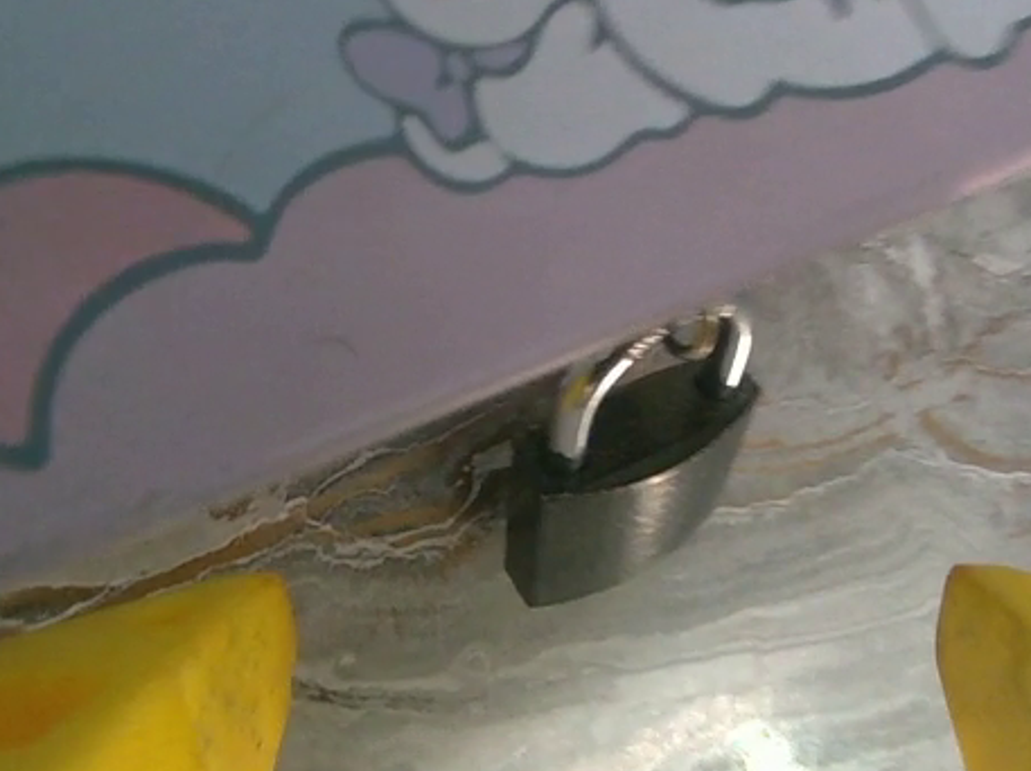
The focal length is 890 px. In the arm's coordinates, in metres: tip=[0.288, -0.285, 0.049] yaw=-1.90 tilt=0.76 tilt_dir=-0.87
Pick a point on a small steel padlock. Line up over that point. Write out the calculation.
Small steel padlock: at (623, 476)
Where the gripper would land: (545, 594)
Gap right in the picture: about 0.003 m
Gap up in the picture: about 0.015 m
Picture right, in the arm's axes = (cos(yaw), sin(yaw)) = (cos(-1.90), sin(-1.90)) = (-0.323, -0.946)
Picture up, in the arm's axes = (-sin(yaw), cos(yaw)) = (0.946, -0.323)
Move = gap right * picture right + gap up * picture up = 0.003 * (-0.323, -0.946) + 0.015 * (0.946, -0.323) = (0.013, -0.008) m
New position = tip + move = (0.288, -0.285) + (0.013, -0.008) = (0.301, -0.293) m
Length of the move = sqrt(0.013^2 + (-0.008)^2) = 0.015 m
Lined up to begin with (within 0.02 m)? 0.015 < 0.02, so yes
